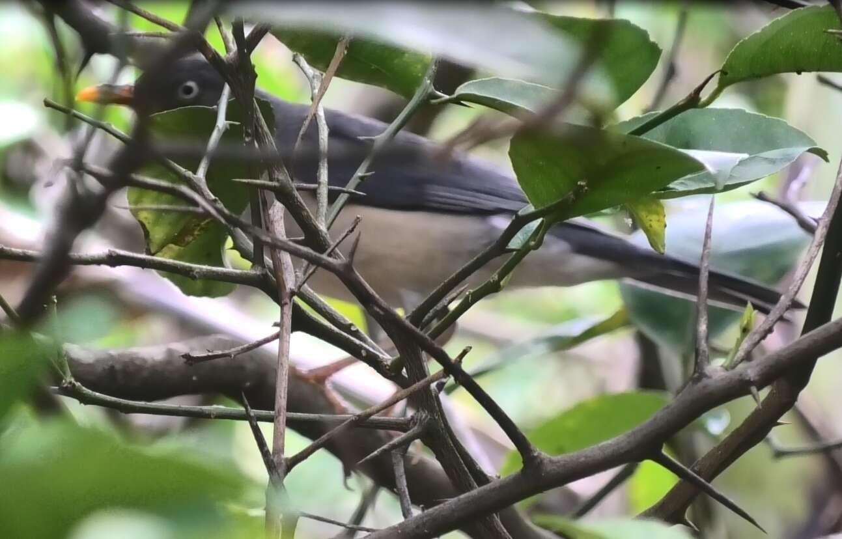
> Report the point-to-point distance between the branch at 387,140 and the thin stick at 212,411. Reply in plain English.
Approximately 9.4cm.
> What's the camera's distance to the green leaf at 727,146? Reply in plain English.
The camera is 38.4cm from the green leaf at 727,146.
> Checking: how far is the thin stick at 212,411 from my camera right now? Reply in plain English.
I'd estimate 37.1cm.
> Is pixel 222,381 farther from the camera than pixel 731,140, or is it the other way around? Reply in plain English.
It's pixel 222,381.
> How much farther off is pixel 122,371 than the branch at 387,140? Reply in plain English.
Close to 8.9cm.
